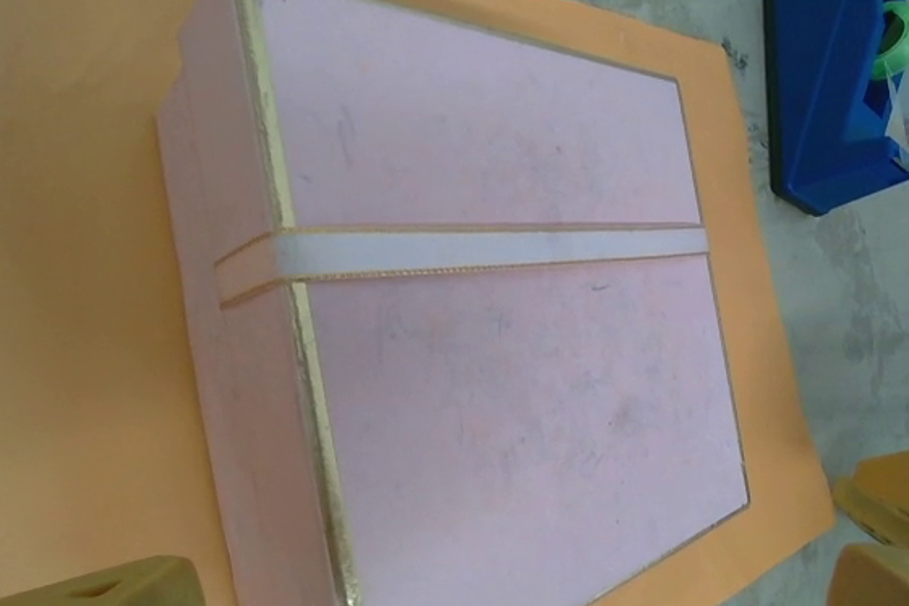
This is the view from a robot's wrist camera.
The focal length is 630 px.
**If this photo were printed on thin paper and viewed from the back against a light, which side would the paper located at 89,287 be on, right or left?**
right

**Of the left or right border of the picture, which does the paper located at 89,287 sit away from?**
right

